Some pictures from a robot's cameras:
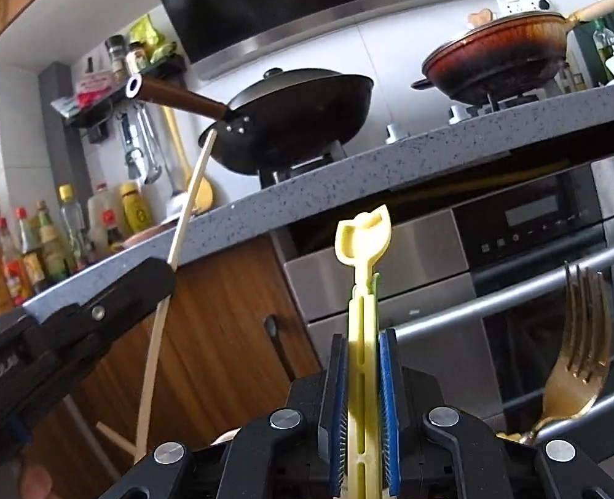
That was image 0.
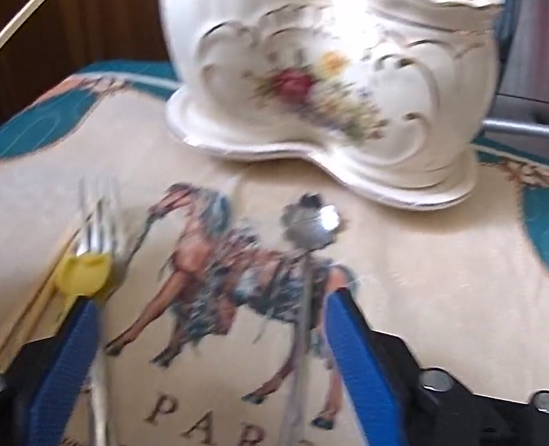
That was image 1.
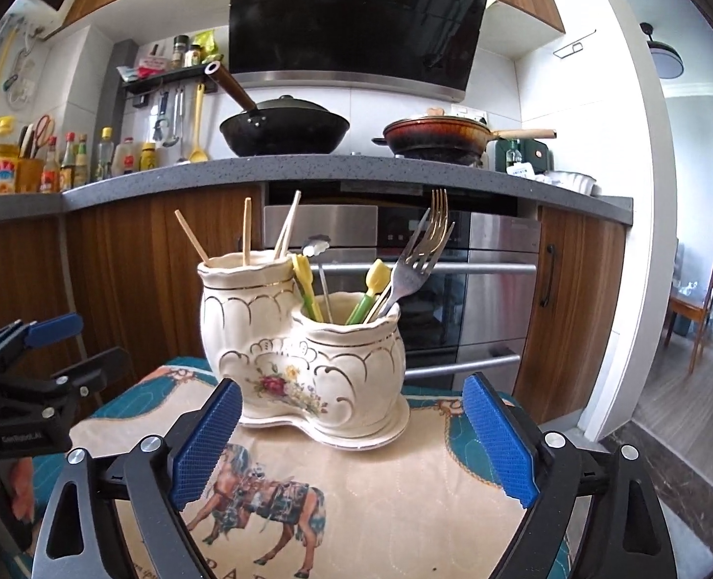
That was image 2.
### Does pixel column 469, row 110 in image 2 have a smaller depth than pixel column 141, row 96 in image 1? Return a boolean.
false

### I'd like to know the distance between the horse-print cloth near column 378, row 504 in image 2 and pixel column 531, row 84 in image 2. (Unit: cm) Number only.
153

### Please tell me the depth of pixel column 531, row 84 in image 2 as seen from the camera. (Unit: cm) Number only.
95

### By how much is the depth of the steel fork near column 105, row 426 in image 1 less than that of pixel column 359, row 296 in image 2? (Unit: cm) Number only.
13

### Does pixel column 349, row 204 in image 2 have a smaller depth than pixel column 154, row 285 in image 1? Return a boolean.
false

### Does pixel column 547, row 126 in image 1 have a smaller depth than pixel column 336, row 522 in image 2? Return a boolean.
false

